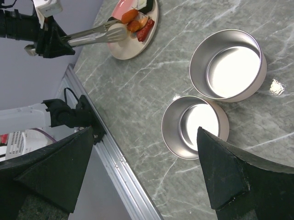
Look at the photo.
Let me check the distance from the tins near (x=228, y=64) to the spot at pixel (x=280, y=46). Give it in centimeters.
8.3
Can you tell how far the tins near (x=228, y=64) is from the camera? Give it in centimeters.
34.2
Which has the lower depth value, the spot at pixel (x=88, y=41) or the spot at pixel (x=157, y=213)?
spot at pixel (x=157, y=213)
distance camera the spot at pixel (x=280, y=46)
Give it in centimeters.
29.5
